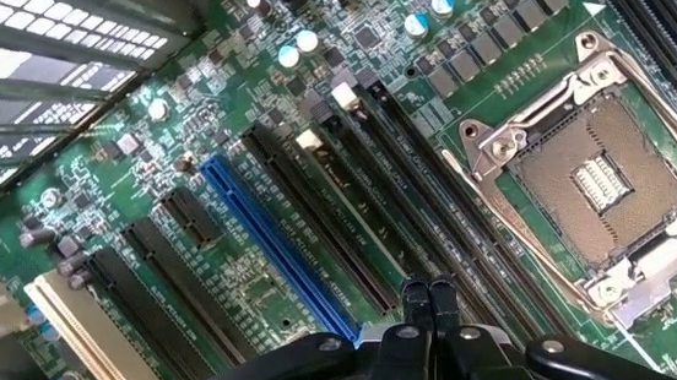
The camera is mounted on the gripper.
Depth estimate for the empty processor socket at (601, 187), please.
18.8 centimeters
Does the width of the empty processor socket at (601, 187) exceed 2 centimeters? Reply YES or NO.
YES
